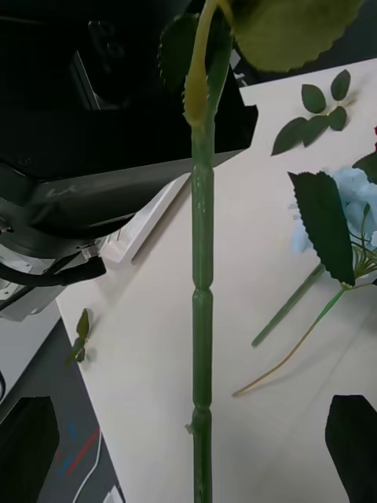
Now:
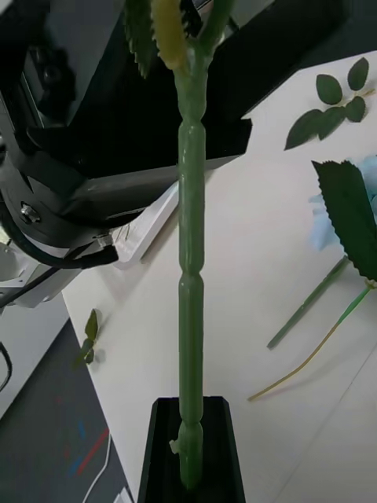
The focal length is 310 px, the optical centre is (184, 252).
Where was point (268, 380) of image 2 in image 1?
[251, 376]
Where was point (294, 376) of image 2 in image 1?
[275, 372]
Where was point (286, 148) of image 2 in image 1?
[272, 153]
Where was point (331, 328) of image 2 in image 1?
[311, 327]
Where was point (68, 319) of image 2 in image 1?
[60, 318]
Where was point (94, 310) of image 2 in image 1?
[86, 310]
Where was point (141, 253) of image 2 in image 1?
[132, 254]
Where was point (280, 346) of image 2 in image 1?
[263, 344]
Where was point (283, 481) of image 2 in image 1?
[264, 470]
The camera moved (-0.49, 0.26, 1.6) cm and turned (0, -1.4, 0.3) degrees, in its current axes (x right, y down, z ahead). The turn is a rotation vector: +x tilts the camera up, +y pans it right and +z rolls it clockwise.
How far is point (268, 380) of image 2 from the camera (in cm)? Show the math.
Match in image 1: (251, 376)
Lens distortion: small
Without the rotation = (251, 376) rotated by (0, 1.4, -0.3) degrees = (260, 376)
Shift in x = 260 − 268 = -8 px, too small to triangulate
Depth by eye ≈ 34.0 cm
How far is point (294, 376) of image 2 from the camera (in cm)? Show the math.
Match in image 1: (275, 372)
Lens distortion: small
Without the rotation = (275, 372) rotated by (0, 1.4, -0.3) degrees = (284, 372)
Shift in x = 284 − 294 = -10 px
Pixels from centre = 284 − 184 = 100 px
Depth = (focal length × move right − pixels from centre × move ahead) ÷ shift = (310 × (-0.49) − 100 × 1.6) ÷ (-10) = (-151.9 − 160) ÷ (-10) = -311.9 ÷ (-10) = 31.2 cm
